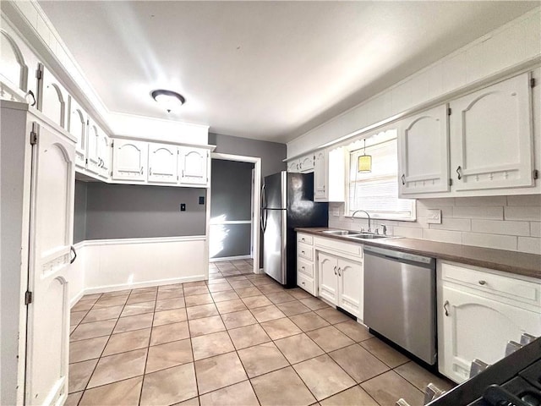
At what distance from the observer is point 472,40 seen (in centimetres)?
170

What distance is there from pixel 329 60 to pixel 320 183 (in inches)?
66.3

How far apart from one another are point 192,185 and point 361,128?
2.47 m

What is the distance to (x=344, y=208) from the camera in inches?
130

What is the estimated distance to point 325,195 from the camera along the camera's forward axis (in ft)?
10.6

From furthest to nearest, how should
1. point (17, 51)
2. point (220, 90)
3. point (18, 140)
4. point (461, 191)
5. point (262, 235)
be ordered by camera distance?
point (262, 235), point (220, 90), point (461, 191), point (17, 51), point (18, 140)

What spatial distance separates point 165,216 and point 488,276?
12.1 feet

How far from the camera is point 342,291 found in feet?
8.38

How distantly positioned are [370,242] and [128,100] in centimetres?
318

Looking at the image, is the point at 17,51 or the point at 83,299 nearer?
the point at 17,51

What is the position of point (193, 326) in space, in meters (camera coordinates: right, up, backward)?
(-0.79, -1.25, -2.32)

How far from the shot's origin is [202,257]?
12.3 ft

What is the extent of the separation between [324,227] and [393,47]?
237 cm

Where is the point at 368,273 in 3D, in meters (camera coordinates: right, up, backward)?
(0.93, -0.66, -2.15)

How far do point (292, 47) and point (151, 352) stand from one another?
2.74 meters

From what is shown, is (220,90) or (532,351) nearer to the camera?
(532,351)

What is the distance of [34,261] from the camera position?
1.02 m

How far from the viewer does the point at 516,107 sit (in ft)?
4.79

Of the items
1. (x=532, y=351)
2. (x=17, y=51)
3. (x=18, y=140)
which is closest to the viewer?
(x=532, y=351)

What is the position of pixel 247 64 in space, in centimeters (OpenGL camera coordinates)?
(-21, 124, -205)

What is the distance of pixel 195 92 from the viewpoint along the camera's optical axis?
255 centimetres

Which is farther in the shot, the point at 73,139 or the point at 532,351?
the point at 73,139

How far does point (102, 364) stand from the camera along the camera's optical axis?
1.76 meters
